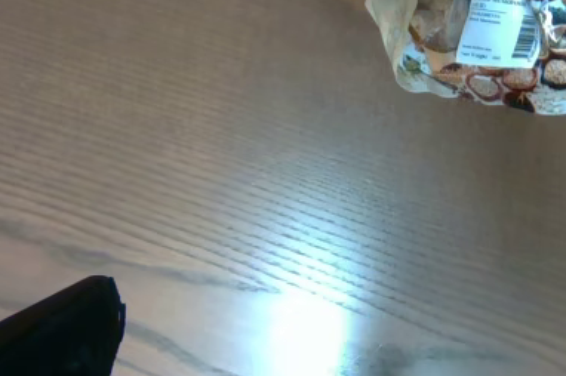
Query: Move the end effector until it points at the white sticker at x=500, y=40 — how far in each direction, sideways and vertical, in mm? Use a full sentence.
Result: Lining the jaws up with the white sticker at x=500, y=40 requires a translation of 80 mm right and 4 mm up.
Query: Checking: how far is the white sticker at x=500, y=40 from my camera right now, in mm? Use a full sentence.
Result: The white sticker at x=500, y=40 sits 257 mm from the camera.
